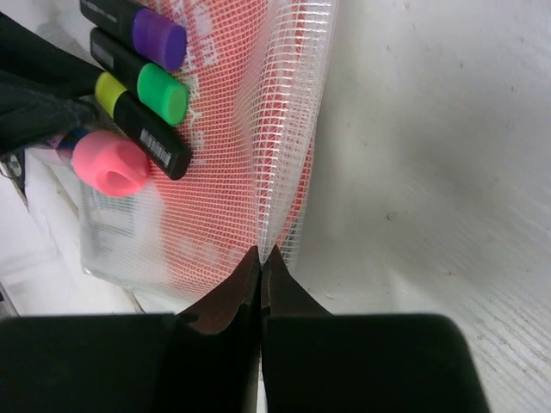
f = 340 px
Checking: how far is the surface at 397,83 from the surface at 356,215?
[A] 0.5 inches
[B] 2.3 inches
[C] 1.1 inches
B
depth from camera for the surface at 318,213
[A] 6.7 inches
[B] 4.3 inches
A
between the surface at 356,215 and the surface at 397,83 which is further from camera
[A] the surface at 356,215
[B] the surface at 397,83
A
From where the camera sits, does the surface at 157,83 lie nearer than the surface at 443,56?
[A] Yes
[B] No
B
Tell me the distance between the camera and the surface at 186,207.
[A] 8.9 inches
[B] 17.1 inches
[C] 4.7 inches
A
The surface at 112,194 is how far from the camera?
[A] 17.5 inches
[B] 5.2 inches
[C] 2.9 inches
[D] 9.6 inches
D
